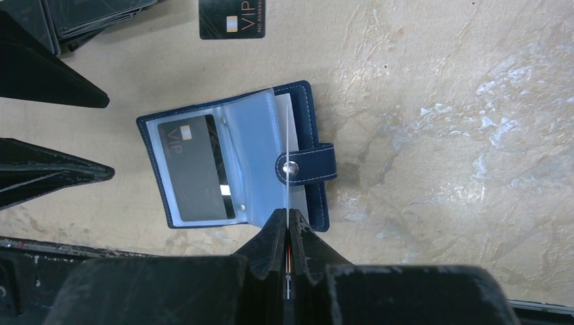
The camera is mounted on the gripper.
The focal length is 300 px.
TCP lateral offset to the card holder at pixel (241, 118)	left 3.4 centimetres
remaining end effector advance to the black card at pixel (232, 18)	14.5 centimetres
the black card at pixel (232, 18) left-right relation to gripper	left
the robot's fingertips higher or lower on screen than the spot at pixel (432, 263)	higher
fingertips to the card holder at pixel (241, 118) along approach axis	8.7 centimetres
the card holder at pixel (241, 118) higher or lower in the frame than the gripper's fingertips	higher
